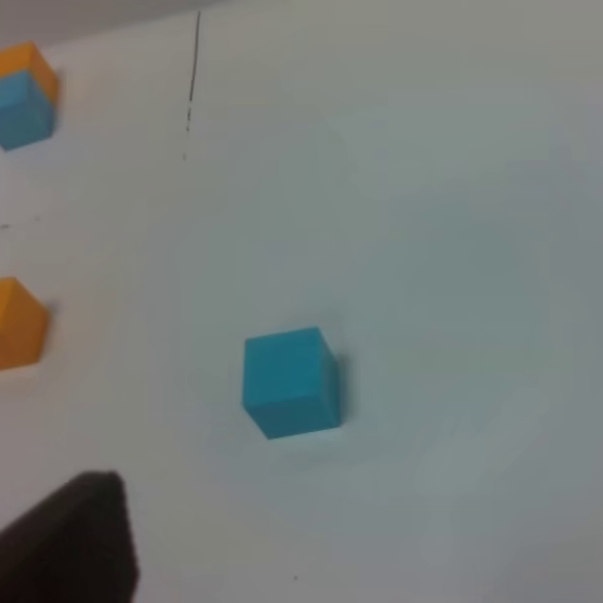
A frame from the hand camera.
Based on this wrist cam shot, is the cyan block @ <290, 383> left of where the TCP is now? yes
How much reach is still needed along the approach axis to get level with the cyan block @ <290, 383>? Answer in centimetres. Looks like 24.6 centimetres.
